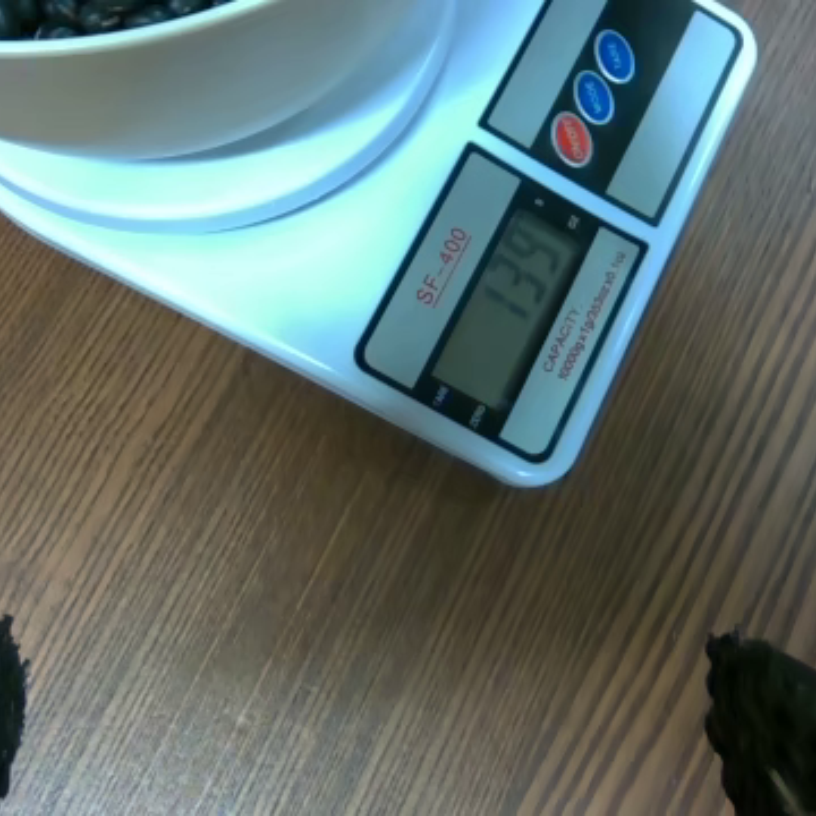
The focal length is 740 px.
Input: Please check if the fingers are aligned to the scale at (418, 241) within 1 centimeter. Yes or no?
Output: No.
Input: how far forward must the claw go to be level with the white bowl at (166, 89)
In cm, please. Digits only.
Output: 5.8
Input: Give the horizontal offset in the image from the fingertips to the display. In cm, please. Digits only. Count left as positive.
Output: -3.3
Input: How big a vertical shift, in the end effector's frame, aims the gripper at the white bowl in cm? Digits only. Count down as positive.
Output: -6.7
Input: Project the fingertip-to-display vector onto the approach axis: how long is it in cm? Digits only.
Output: 10.9
